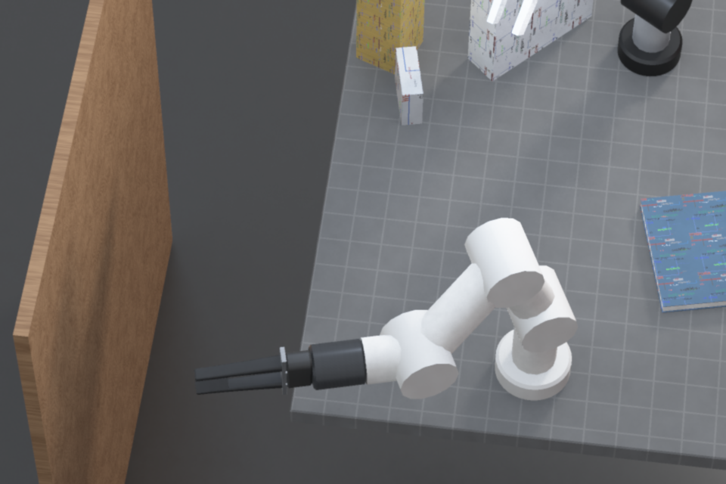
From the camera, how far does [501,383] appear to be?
150.25 inches

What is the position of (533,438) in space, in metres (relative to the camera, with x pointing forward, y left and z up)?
(3.780, -0.224, -0.258)

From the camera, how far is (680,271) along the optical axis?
3909mm

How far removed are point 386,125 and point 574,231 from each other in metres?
0.316

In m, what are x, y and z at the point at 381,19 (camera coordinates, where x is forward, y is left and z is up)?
(4.028, -0.026, 0.312)

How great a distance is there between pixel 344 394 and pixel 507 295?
340 mm

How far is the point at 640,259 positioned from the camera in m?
3.939

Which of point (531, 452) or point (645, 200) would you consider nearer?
point (645, 200)

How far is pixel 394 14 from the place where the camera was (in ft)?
13.138

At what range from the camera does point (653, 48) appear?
408.8cm

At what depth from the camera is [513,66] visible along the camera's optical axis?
4.123 meters

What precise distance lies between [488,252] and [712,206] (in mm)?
523

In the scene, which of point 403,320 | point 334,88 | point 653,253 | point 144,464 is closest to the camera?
point 403,320

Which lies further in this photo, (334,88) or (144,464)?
(334,88)

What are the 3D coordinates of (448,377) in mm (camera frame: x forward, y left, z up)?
(3599, -108, -170)

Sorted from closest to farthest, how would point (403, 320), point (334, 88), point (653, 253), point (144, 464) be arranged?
point (403, 320)
point (653, 253)
point (144, 464)
point (334, 88)

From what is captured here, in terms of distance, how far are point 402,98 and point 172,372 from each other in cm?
102.7

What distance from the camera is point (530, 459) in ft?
15.676

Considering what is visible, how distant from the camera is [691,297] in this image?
3886 millimetres

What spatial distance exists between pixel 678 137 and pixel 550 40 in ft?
0.794

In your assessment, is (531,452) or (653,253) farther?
(531,452)

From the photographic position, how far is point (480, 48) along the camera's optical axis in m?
4.082

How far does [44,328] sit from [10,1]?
1.612 meters
